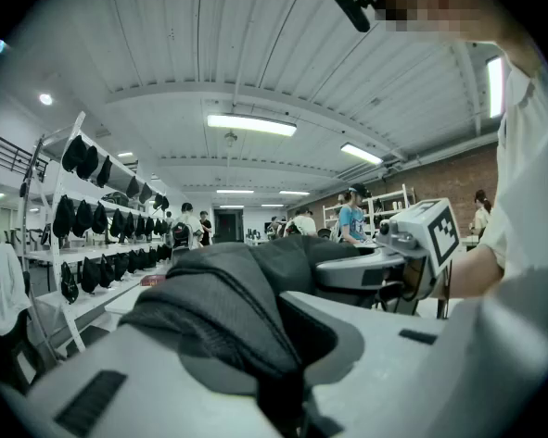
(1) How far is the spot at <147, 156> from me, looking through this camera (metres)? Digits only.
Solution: 2.242
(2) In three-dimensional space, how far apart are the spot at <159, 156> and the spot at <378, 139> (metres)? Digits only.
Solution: 4.839
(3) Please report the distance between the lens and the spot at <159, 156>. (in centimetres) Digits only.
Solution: 256.7
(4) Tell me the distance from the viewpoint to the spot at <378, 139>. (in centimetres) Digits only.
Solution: 231.2
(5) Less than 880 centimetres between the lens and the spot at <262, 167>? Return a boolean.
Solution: True
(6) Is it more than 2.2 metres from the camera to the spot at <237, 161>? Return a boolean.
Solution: True
